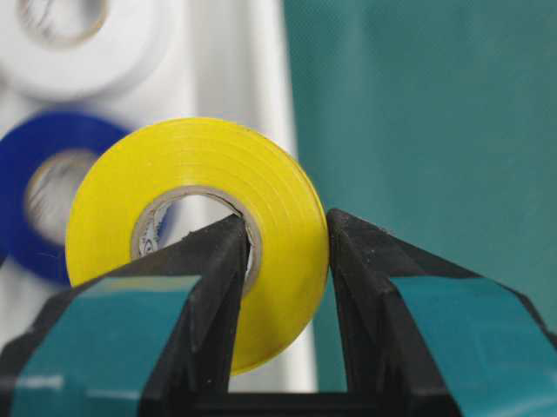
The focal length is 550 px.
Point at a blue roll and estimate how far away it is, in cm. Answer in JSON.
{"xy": [55, 134], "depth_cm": 21.5}
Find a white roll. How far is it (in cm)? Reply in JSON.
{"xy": [66, 51], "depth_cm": 21.5}
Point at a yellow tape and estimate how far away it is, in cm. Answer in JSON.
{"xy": [219, 155], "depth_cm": 12.7}
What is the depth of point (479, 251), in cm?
22.6
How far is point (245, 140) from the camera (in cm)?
12.7
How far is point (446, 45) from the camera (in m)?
0.226
